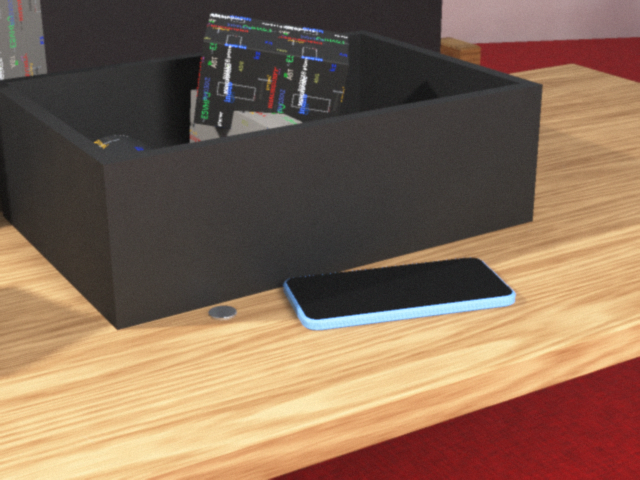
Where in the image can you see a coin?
(222, 312)

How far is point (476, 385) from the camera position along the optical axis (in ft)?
2.309

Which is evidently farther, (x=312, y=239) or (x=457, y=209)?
(x=457, y=209)

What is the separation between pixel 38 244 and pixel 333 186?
0.249 meters

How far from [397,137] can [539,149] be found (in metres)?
0.339

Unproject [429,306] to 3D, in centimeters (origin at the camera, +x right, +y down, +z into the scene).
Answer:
(7.7, 4.7, 77.1)

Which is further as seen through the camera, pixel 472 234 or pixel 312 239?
pixel 472 234

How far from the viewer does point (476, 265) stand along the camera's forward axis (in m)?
0.836

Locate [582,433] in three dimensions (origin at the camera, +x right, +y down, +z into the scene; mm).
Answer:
(418, 308, 1750)

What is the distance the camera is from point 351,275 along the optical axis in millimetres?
820

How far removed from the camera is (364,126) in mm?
814

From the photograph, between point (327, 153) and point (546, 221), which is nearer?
point (327, 153)

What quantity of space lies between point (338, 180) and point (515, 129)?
172 mm

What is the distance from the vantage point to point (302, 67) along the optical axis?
90.4 centimetres

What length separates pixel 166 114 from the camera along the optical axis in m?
1.000

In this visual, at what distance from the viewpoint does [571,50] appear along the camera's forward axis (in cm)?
428.1

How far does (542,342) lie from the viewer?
0.738m

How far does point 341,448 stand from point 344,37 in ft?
1.365
